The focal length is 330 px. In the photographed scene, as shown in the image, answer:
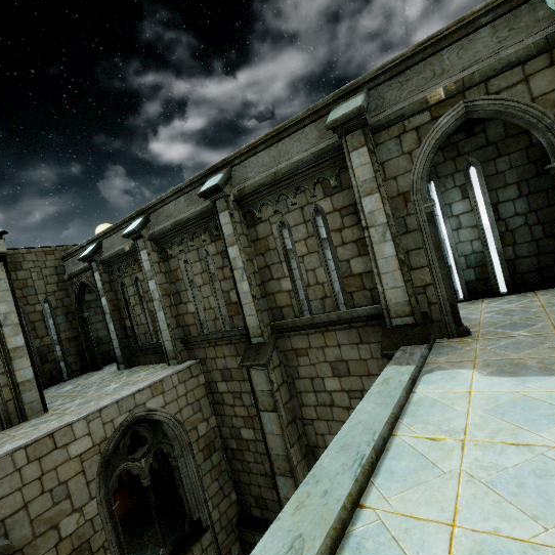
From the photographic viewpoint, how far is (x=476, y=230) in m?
8.60

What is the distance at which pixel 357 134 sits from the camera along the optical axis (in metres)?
6.45

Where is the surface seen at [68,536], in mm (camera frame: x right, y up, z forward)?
(-4399, -5427, 6648)

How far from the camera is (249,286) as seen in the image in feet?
27.5

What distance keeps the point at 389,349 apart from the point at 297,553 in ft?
15.0

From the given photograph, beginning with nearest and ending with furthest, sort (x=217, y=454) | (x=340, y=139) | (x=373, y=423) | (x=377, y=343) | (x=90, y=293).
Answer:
(x=373, y=423)
(x=340, y=139)
(x=377, y=343)
(x=217, y=454)
(x=90, y=293)

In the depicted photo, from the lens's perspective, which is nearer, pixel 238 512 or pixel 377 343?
pixel 377 343

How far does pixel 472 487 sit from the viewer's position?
255cm

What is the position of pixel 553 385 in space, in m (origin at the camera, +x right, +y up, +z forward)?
(3.06, -1.20, 3.72)

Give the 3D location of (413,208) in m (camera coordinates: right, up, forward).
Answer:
(2.51, 1.28, 6.20)

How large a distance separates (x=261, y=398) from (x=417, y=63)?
787 centimetres

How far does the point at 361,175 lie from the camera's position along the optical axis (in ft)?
21.4

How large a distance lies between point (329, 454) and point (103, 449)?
669 centimetres

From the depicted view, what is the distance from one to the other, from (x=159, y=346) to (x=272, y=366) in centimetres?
497

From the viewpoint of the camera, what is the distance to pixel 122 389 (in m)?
9.03

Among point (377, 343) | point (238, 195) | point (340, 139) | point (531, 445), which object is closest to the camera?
point (531, 445)

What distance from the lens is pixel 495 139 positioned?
8136 mm

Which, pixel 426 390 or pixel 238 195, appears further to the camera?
pixel 238 195

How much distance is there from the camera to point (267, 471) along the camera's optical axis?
31.3ft

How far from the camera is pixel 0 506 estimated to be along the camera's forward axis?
5909 mm

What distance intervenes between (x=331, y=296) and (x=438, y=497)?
5292mm

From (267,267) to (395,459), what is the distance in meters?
5.94

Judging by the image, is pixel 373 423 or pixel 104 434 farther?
pixel 104 434
